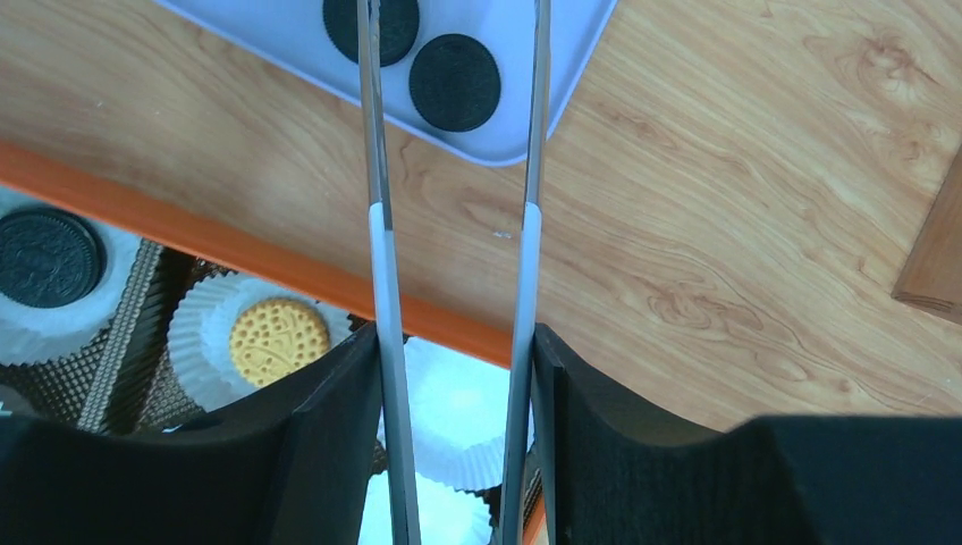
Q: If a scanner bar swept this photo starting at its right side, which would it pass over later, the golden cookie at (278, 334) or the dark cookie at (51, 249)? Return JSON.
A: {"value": "the dark cookie"}
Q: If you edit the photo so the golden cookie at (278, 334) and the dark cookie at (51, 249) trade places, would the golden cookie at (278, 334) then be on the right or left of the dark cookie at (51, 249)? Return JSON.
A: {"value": "left"}
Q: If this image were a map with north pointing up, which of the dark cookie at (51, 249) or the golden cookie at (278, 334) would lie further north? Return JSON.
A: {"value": "the dark cookie"}
